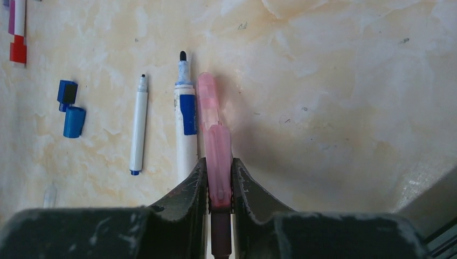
| the blue cap at column 75, row 113 left-right relation to gripper | left |
| TCP to the blue cap at column 75, row 113 along tool axis | 8.5 cm |
